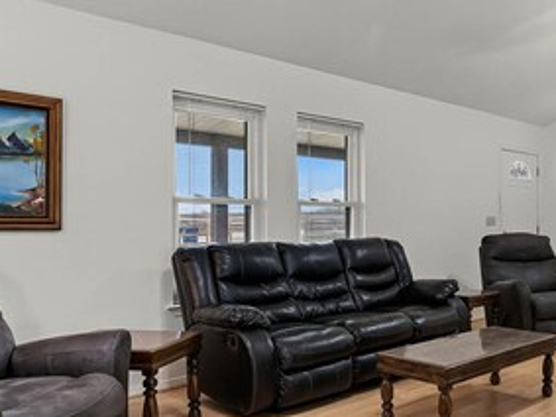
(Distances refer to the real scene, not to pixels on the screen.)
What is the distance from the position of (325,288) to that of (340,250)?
1.27 feet

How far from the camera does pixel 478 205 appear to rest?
6503 millimetres

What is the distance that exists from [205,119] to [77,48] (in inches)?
40.7

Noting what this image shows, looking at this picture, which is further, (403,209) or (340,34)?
(403,209)

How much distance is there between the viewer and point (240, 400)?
3522 mm

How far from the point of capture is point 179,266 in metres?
4.06

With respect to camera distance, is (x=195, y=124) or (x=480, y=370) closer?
(x=480, y=370)

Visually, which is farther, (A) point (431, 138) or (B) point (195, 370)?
(A) point (431, 138)

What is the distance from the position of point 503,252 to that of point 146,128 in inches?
136

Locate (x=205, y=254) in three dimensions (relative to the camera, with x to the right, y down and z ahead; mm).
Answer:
(-454, 313, 4123)

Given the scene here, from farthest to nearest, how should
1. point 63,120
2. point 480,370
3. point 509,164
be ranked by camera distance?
point 509,164, point 63,120, point 480,370

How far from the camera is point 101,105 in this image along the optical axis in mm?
4166

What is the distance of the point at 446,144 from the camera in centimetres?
623

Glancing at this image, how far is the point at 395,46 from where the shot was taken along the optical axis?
5.01 meters

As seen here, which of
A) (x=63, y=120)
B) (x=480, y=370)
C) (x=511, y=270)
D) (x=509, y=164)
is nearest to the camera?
(x=480, y=370)

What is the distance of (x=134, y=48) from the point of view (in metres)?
4.29

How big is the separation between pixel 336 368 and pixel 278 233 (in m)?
1.53

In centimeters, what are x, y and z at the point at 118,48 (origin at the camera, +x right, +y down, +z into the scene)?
(-100, -105, 423)

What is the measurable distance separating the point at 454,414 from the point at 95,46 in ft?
10.6

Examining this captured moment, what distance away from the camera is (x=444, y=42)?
5.04m

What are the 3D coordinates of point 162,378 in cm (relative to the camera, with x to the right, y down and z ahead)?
(-78, 120, 438)

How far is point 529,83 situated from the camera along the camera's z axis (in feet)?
19.8

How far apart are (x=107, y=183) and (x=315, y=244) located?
152 centimetres
